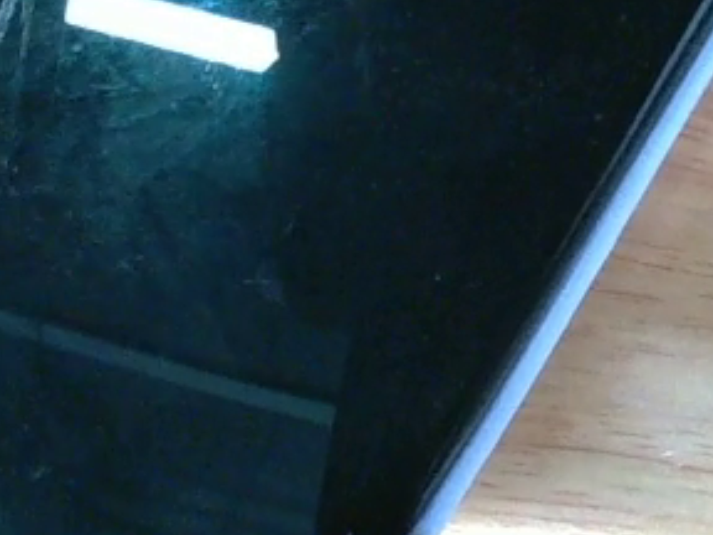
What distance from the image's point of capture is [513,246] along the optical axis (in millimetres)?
83

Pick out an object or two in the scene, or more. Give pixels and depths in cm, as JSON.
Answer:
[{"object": "phone", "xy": [199, 102], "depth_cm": 8.0}]

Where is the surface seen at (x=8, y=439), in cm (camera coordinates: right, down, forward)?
(-3.5, 1.7, 9.7)

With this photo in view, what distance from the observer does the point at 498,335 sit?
0.09 metres

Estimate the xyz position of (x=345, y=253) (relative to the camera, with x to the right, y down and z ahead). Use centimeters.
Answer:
(-0.1, -0.1, 8.5)

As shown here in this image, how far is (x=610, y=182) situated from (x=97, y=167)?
4.3 centimetres

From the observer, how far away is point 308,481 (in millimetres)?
96

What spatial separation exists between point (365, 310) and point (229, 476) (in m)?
0.02

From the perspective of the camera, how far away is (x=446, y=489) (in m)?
0.10

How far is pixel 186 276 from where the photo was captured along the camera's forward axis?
0.09 meters

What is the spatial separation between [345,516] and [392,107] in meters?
0.04

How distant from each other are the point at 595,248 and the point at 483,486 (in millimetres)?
32

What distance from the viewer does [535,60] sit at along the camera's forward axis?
0.08m

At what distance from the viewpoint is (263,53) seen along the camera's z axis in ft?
0.26

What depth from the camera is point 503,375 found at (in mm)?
90
